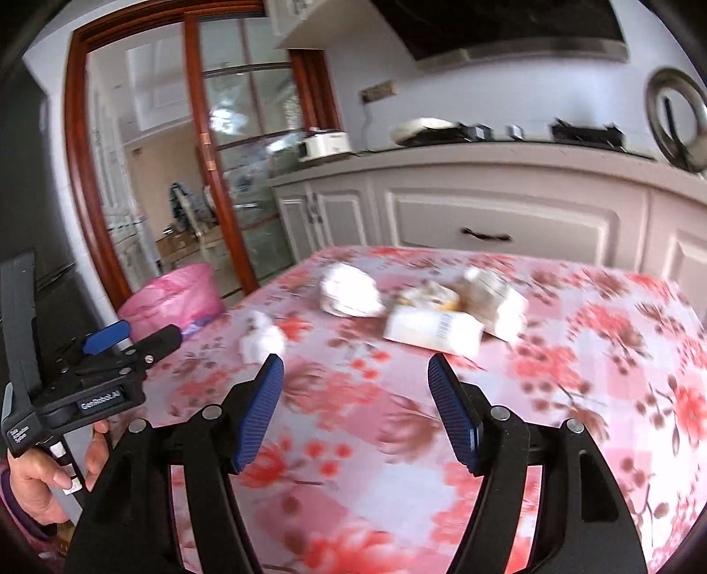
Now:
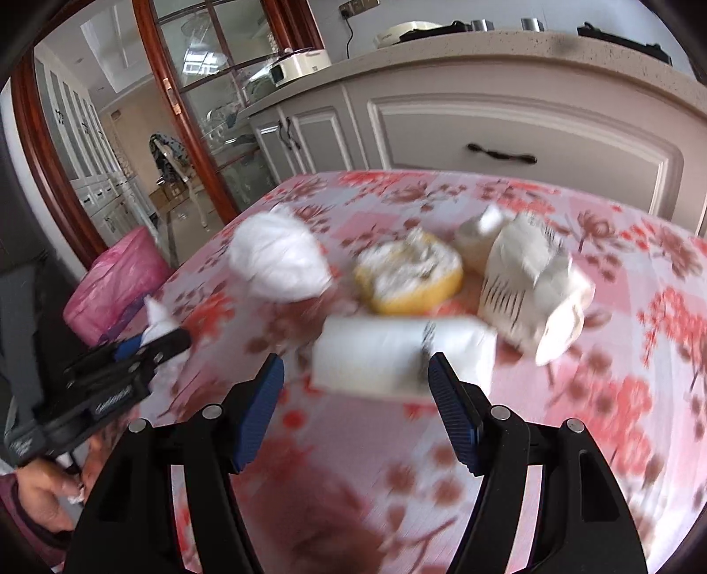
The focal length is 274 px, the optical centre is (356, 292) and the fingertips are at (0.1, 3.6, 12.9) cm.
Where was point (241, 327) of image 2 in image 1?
[319, 335]
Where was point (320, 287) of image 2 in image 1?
[376, 309]
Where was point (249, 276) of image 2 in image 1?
[337, 299]
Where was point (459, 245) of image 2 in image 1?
[456, 288]
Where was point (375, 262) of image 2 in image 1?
[409, 295]
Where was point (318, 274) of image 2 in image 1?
[377, 302]
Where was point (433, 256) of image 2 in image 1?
[442, 293]
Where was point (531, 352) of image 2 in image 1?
[496, 332]
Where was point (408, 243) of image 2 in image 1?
[427, 287]
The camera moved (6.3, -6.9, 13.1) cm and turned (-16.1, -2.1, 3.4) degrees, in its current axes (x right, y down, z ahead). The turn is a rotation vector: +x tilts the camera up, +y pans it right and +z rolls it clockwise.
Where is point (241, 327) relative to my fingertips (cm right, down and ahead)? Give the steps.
Same point in image 1: (319, 335)
Lens distortion: too large to triangulate
Depth ≈ 21.1 cm
Right of the camera ≈ -9.5 cm
Down from the camera ≈ 3.0 cm
Offset = (right, down, depth) - fingertips = (-9.5, 3.0, 21.1) - (0.1, 3.6, 12.9) = (-9.6, -0.6, 8.2) cm
Would closing now pinch that exact spot? no
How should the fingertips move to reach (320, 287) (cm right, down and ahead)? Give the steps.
Same point in image 1: (376, 309)
Lens distortion: small
Without the rotation = (376, 309) rotated by (16.1, 2.1, -3.4) degrees = (385, 229)
Disparity in x = 385 - 320 = 65 px
Pixels from centre = 385 - 356 = 29 px
Depth = (focal length · move right - pixels from centre · move ahead) / disparity = (274 · 6.3 - 29 · 13.1) / 65 = (1726.2 - 379.9) / 65 = 1346.3 / 65 = 20.7 cm
Right of the camera = (x - centre x) · depth / focal length = (320 - 356) · 20.7 / 274 = -2.7 cm
Down from the camera = (y - centre y) · depth / focal length = (287 - 292) · 20.7 / 274 = -0.4 cm
Offset = (right, down, depth) - fingertips = (-2.7, -0.4, 20.7) - (0.1, 3.6, 12.9) = (-2.8, -4.0, 7.8) cm
Would closing now pinch that exact spot? no
